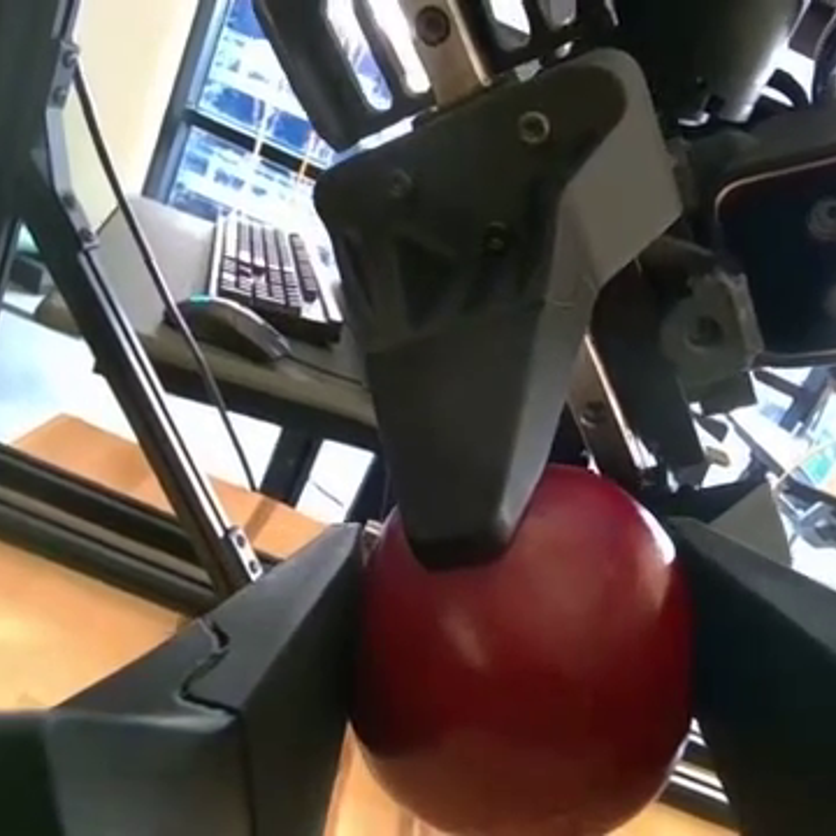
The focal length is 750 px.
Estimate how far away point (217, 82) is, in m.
3.318
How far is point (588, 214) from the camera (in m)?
0.114
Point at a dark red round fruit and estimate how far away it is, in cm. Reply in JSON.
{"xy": [521, 625], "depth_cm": 8.1}
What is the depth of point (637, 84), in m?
0.116
